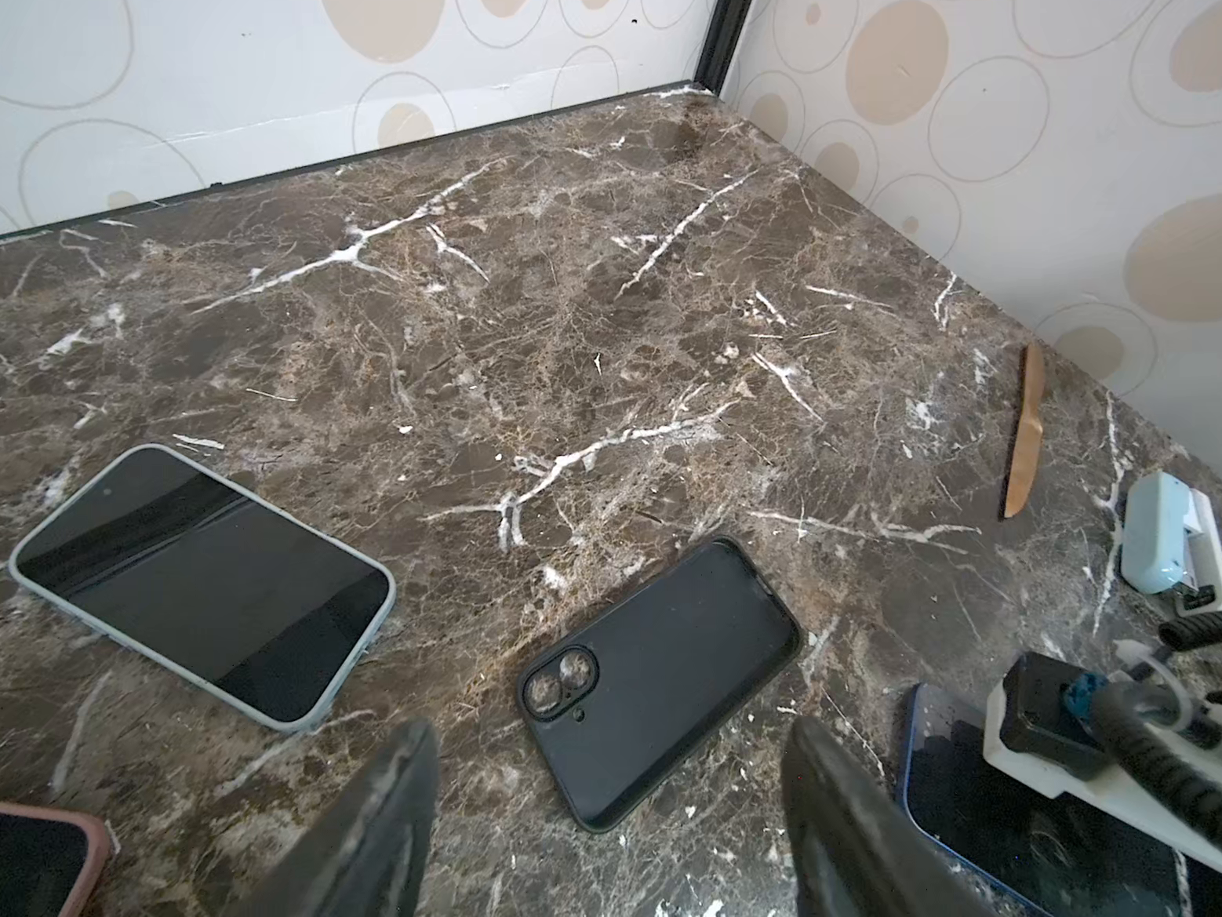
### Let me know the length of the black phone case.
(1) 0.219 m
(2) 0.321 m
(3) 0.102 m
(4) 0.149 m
4

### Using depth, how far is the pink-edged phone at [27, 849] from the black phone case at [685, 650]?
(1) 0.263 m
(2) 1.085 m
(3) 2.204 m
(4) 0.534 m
1

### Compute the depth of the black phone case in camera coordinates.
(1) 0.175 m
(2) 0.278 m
2

